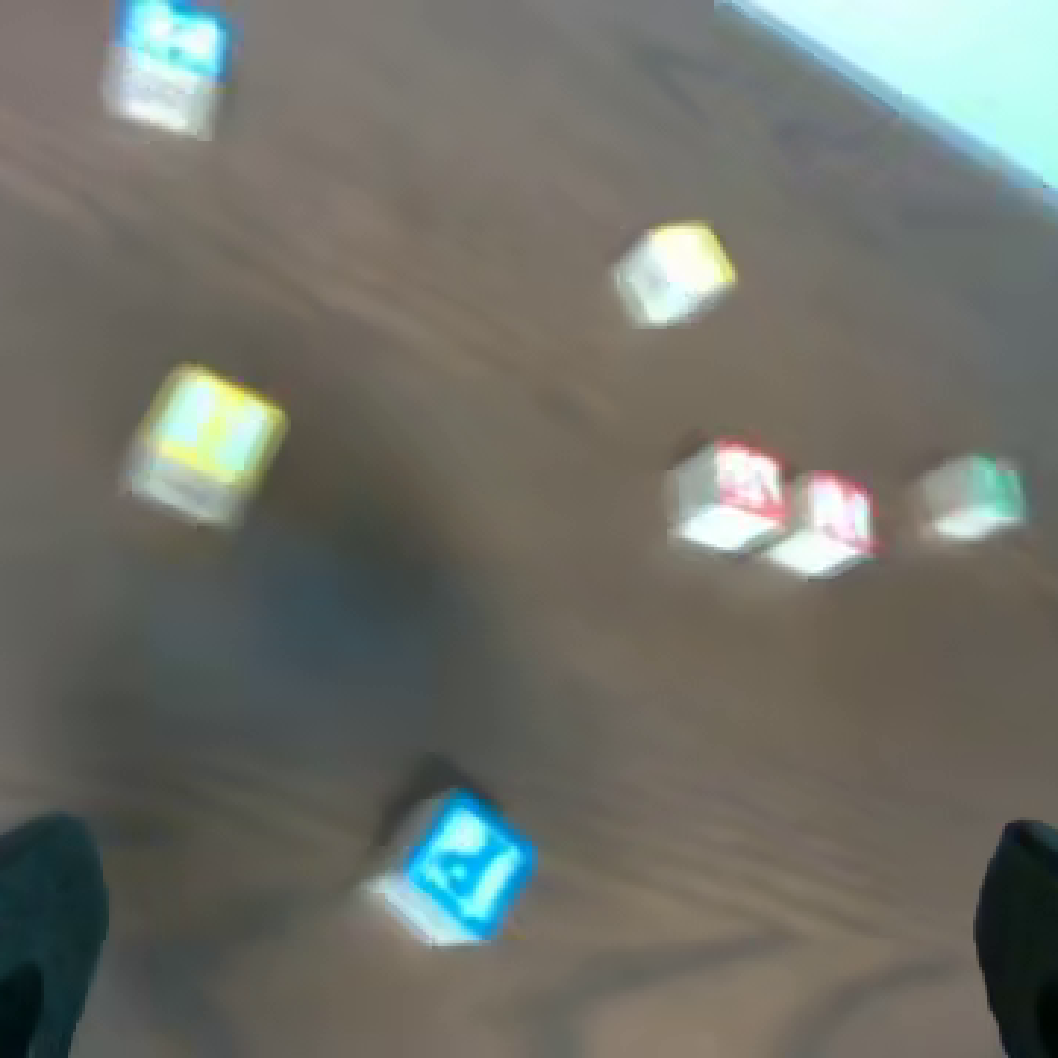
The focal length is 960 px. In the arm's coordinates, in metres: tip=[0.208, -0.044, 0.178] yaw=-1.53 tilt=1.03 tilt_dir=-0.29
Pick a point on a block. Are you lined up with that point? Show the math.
Block: pixel (451, 880)
Going straight down, the gripper lands at: (170, 963)
Offset right in the picture ≈ 0.064 m
Offset up in the picture ≈ 0.022 m
Picture right, in the arm's axes = (cos(yaw), sin(yaw)) = (cos(-1.53), sin(-1.53)) = (0.041, -0.999)
Picture up, in the arm's axes = (-sin(yaw), cos(yaw)) = (0.999, 0.041)
Move = offset right · picture right + offset up · picture up = 0.064 · (0.041, -0.999) + 0.022 · (0.999, 0.041) = (0.025, -0.063) m
Goal = tip + move = (0.208, -0.044) + (0.025, -0.063) = (0.233, -0.107) m
Distance to move = √(0.025² + (-0.063)²) = 0.068 m
Lined up (within 0.02 m)? 0.068 ≥ 0.02, so no
